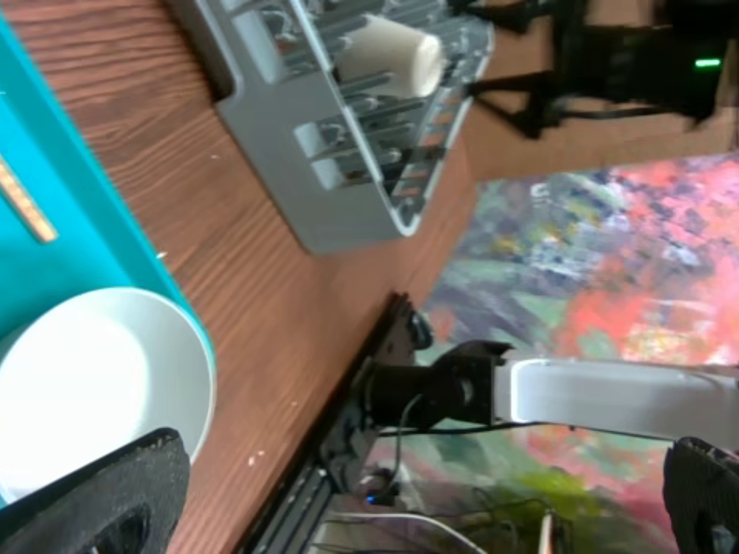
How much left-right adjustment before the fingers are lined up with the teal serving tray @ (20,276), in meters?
0.213 left
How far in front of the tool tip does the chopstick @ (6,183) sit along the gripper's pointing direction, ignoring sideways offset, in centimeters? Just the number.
17.8
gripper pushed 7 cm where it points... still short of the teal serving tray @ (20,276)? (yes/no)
Yes.
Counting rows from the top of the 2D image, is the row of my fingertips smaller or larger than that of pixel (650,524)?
Smaller.
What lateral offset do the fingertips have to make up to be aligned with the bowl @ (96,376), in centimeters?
19.0 left
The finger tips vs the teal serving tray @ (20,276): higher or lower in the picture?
Lower.
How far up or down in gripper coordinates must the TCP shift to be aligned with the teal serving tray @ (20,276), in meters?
0.041 down
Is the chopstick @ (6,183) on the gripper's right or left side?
left
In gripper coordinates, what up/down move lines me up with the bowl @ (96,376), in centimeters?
10.4 down
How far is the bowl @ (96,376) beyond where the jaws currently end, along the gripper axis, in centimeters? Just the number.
16.1
